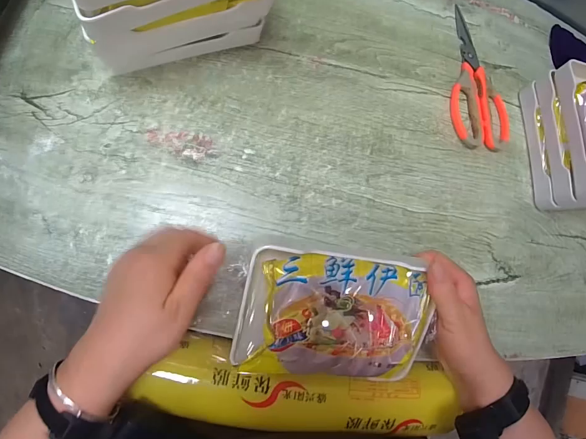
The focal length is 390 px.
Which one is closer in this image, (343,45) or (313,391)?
(313,391)

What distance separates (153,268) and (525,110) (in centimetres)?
47.4

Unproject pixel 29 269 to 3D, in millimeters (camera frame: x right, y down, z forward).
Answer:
(-255, 58, 312)

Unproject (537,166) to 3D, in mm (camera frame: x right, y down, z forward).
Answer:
(312, -56, 413)

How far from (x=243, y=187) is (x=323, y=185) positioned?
0.257 feet

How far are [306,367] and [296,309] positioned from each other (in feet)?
0.184

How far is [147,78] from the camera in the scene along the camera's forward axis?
1.147 feet

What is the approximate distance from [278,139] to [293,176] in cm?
4.0

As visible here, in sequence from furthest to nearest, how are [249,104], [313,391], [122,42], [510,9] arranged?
1. [510,9]
2. [249,104]
3. [313,391]
4. [122,42]

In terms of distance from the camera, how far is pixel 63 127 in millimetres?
331

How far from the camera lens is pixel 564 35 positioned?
0.463 metres

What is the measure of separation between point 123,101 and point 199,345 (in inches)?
9.78

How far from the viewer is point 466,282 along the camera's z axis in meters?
0.318

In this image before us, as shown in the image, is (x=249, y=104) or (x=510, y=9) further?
(x=510, y=9)

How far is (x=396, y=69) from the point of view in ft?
1.326

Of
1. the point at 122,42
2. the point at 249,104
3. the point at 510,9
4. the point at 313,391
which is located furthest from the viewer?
the point at 510,9

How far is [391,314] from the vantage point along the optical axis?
307mm

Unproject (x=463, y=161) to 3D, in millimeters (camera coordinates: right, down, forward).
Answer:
(198, -61, 409)

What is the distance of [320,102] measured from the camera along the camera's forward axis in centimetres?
38.3

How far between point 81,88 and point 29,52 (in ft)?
0.309

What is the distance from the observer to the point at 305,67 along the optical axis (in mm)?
384

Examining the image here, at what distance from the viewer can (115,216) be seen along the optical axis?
334 mm

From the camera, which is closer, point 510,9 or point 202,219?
point 202,219
